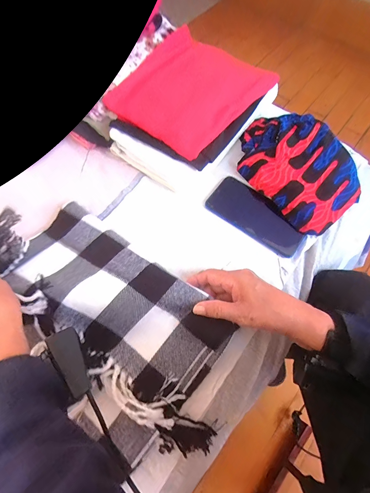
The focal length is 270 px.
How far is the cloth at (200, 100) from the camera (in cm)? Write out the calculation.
Edge pixels: (103, 99), (277, 76)
Real size parallel to the image plane: about 31.0 cm
Apparent size = sqrt((277 - 103)^2 + (99 - 76)^2) = 176 px
Distance = focal length * real size / apparent size = 270 * 31.0 / 176 = 47.6 cm
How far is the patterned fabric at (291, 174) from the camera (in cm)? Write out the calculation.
Edge pixels: (255, 120), (342, 216)
Real size parallel to the image plane: about 22.0 cm
Apparent size = sqrt((342 - 255)^2 + (216 - 120)^2) = 130 px
Distance = focal length * real size / apparent size = 270 * 22.0 / 130 = 45.7 cm
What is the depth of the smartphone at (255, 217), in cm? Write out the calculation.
Edge pixels: (214, 189), (300, 244)
Real size parallel to the image plane: about 16.9 cm
Apparent size = sqrt((300 - 214)^2 + (244 - 189)^2) = 102 px
Distance = focal length * real size / apparent size = 270 * 16.9 / 102 = 44.7 cm
